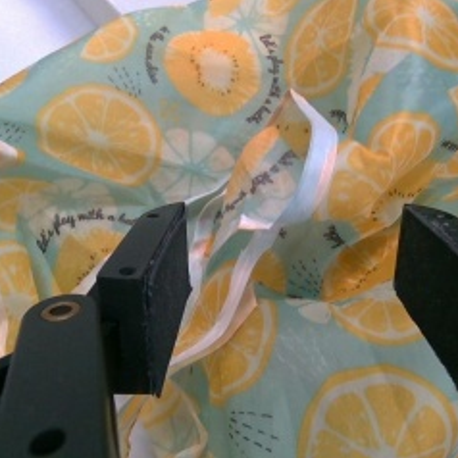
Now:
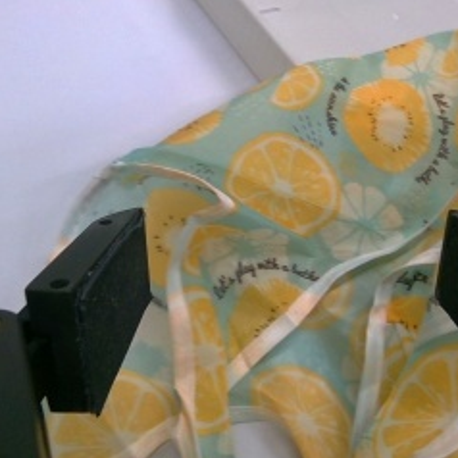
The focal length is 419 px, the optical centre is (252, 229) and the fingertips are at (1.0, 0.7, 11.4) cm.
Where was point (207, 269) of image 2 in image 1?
[26, 225]
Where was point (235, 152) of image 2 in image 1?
[41, 108]
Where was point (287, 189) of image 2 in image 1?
[102, 140]
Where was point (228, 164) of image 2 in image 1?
[34, 120]
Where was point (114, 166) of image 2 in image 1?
out of view
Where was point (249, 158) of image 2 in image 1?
[57, 113]
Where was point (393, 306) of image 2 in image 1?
[211, 240]
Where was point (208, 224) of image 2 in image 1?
[4, 177]
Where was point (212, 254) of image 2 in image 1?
[30, 210]
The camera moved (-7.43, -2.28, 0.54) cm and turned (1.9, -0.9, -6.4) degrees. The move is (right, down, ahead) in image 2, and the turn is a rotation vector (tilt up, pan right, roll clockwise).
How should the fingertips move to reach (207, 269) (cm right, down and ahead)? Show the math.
In image 1: (26, 225)
Lens distortion: small
With the camera's turn undone = (26, 225) rotated by (-1.9, 0.9, 6.4) degrees = (36, 214)
Disparity in x = 36 - 207 = -171 px
Pixels from centre = 36 - 252 = -216 px
Depth = (focal length · move right - pixels from centre · move ahead) / disparity = (419 · (-7.43) - (-216) · 0.54) / (-171) = (-3113.17 - (-116.64)) / (-171) = -2996.53 / (-171) = 17.5 cm
Right of the camera = (x - centre x) · depth / focal length = (207 - 252) · 17.5 / 419 = -1.9 cm
Down from the camera = (y - centre y) · depth / focal length = (269 - 229) · 17.5 / 419 = 1.7 cm
From the fingertips = (right, down, depth) - fingertips = (-1.9, 1.7, 17.5) - (1.0, 0.7, 11.4) = (-2.9, 1.0, 6.1) cm
Would closing now pinch that exact spot? no
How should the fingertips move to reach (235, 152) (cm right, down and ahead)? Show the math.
In image 1: (41, 108)
Lens distortion: small
With the camera's turn undone = (41, 108) rotated by (-1.9, 0.9, 6.4) degrees = (65, 102)
Disparity in x = 65 - 235 = -170 px
Pixels from centre = 65 - 252 = -187 px
Depth = (focal length · move right - pixels from centre · move ahead) / disparity = (419 · (-7.43) - (-187) · 0.54) / (-170) = (-3113.17 - (-100.98)) / (-170) = -3012.19 / (-170) = 17.7 cm
Right of the camera = (x - centre x) · depth / focal length = (235 - 252) · 17.7 / 419 = -0.7 cm
Down from the camera = (y - centre y) · depth / focal length = (152 - 229) · 17.7 / 419 = -3.3 cm
From the fingertips = (right, down, depth) - fingertips = (-0.7, -3.3, 17.7) - (1.0, 0.7, 11.4) = (-1.7, -4.0, 6.3) cm
Would closing now pinch that exact spot? no
